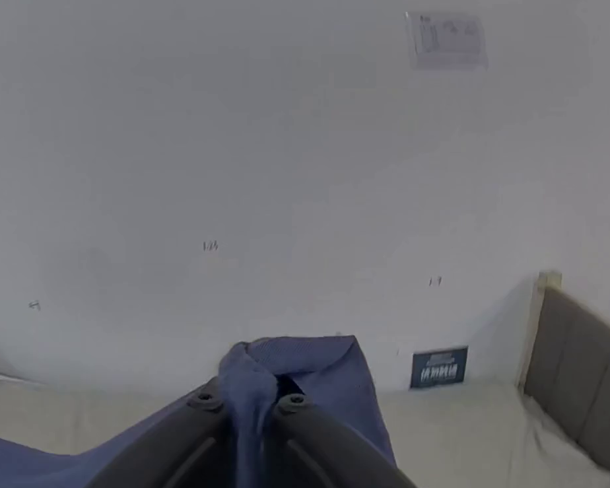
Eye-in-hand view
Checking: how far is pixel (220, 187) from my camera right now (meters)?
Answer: Maybe 0.945 m.
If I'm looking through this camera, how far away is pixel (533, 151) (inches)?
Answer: Roughly 36.8 in from the viewpoint.
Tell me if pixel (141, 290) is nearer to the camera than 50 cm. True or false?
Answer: false
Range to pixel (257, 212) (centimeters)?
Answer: Around 96.1 cm.
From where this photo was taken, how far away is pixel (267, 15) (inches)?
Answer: Its depth is about 33.2 in.
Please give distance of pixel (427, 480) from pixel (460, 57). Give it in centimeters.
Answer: Straight line: 102.1 cm.
